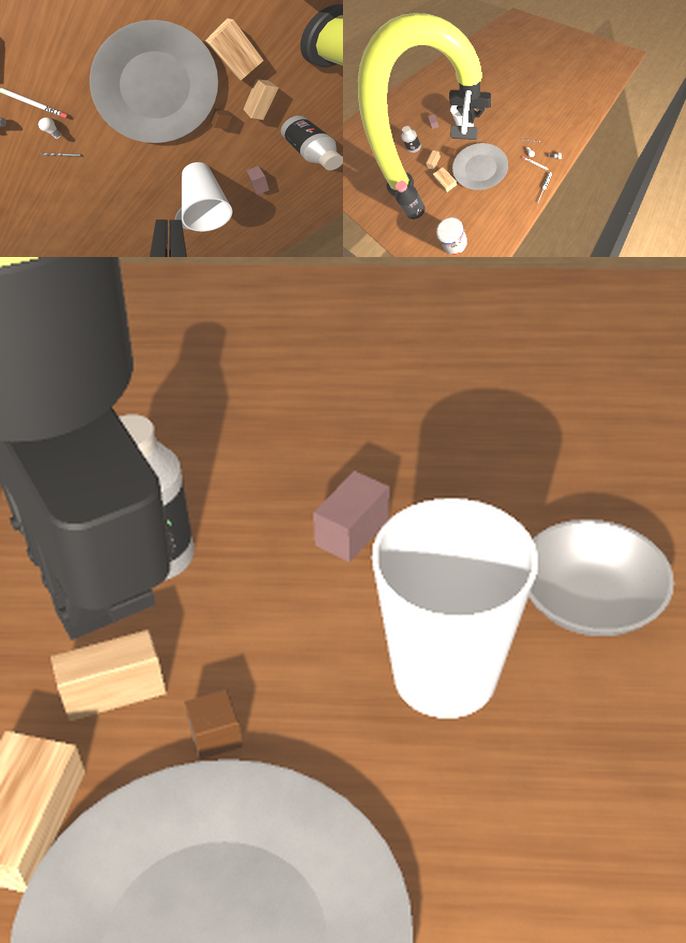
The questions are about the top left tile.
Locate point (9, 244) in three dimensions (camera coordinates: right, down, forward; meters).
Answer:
(-0.417, 0.300, 0.549)

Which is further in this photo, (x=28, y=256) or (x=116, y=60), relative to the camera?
(x=28, y=256)

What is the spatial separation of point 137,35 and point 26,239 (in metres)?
0.579

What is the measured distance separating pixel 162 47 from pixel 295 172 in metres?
0.416

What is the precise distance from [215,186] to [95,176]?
0.251 m

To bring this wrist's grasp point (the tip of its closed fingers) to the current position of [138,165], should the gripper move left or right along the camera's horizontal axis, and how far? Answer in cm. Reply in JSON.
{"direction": "left", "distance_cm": 6.8}

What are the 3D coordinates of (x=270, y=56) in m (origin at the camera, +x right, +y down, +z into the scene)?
(0.163, -0.119, 0.351)

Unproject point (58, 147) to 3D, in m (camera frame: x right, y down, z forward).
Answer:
(-0.218, 0.036, 0.409)

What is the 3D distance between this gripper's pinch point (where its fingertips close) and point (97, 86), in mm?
276

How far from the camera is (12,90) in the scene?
0.347 meters

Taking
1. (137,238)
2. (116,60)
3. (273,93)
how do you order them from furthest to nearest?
(137,238)
(273,93)
(116,60)

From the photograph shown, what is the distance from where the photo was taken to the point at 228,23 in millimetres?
297

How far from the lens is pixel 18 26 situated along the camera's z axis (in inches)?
11.85

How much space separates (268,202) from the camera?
544 mm

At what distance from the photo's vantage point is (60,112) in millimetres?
367

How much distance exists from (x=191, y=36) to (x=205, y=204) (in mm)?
323

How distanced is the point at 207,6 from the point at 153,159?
0.958ft

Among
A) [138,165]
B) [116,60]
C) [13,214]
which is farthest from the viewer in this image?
[13,214]

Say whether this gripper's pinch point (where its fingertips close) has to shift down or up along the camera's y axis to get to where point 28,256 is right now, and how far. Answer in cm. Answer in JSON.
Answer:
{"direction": "down", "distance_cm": 29.3}

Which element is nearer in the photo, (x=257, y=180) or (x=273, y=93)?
(x=273, y=93)

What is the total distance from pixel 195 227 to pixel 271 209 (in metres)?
0.271

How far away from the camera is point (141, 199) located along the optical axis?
0.502m

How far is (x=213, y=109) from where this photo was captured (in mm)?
393

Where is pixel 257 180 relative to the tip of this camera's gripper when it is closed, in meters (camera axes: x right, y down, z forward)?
(0.186, 0.053, 0.333)

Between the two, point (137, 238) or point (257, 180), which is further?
point (137, 238)

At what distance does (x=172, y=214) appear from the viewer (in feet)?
1.763

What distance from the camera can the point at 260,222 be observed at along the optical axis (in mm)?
585
